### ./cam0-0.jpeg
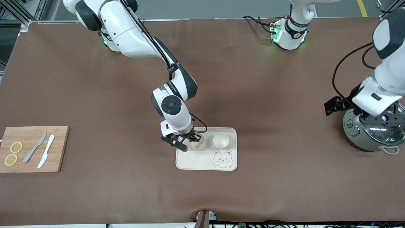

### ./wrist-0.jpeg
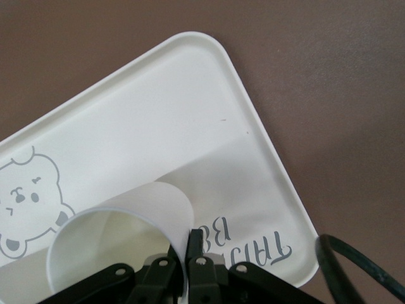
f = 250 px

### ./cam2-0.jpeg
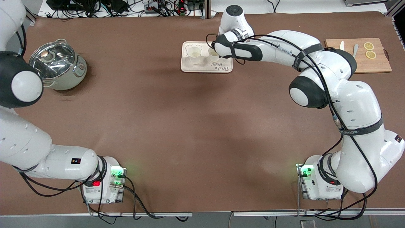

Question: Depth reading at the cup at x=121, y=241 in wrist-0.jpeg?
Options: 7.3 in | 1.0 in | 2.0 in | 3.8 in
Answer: 7.3 in

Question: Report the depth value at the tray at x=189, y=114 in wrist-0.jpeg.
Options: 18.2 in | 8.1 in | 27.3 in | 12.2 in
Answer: 8.1 in

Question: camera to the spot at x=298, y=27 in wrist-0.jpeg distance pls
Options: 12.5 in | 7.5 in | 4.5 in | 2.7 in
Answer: 7.5 in

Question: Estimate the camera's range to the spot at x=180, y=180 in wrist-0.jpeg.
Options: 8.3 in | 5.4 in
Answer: 8.3 in

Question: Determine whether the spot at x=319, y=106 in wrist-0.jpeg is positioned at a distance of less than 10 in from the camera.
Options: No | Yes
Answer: Yes

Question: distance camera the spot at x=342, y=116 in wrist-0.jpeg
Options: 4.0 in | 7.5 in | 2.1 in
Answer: 7.5 in

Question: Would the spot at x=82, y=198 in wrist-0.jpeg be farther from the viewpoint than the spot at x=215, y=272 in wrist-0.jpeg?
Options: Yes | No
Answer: Yes

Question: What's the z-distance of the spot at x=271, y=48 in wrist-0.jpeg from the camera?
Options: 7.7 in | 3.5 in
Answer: 7.7 in

